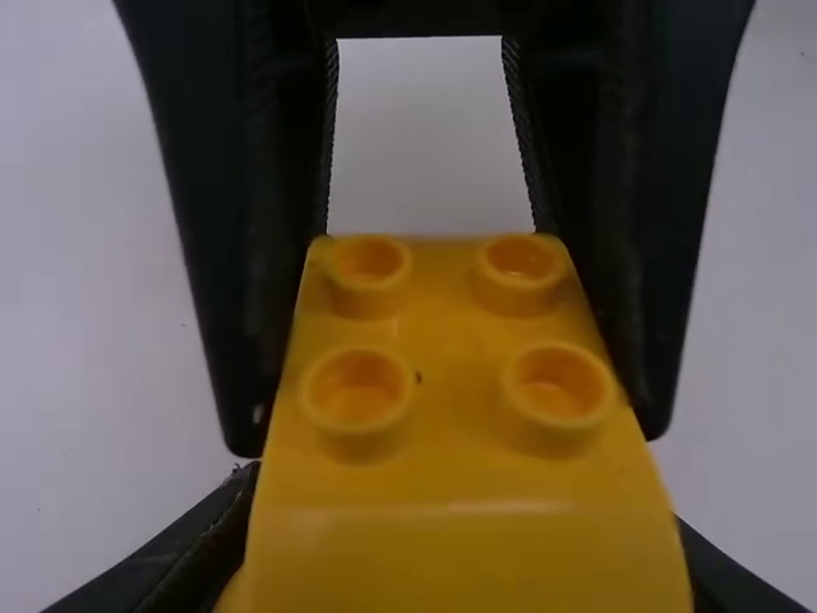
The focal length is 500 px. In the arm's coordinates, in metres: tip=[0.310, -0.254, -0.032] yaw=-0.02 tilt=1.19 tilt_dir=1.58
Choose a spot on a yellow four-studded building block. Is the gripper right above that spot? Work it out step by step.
Yellow four-studded building block: pixel (460, 473)
Where the gripper would land: (421, 492)
Gap right in the picture ≈ 0.006 m
Gap up in the picture ≈ -0.019 m, after correcting for the viewing angle (in raw pixels, the point is above the landing spot)
Picture right, in the arm's axes = (cos(yaw), sin(yaw)) = (cos(-0.02), sin(-0.02)) = (1.000, -0.020)
Picture up, in the arm's axes = (-sin(yaw), cos(yaw)) = (0.020, 1.000)
Move = gap right × picture right + gap up × picture up = 0.006 × (1.000, -0.020) + (-0.019) × (0.020, 1.000) = (0.006, -0.019) m
New position = tip + move = (0.310, -0.254) + (0.006, -0.019) = (0.316, -0.273) m
Length of the move = √(0.006² + (-0.019)²) = 0.01992 m
Lined up (within 0.02 m)? 0.01992 < 0.02, so yes
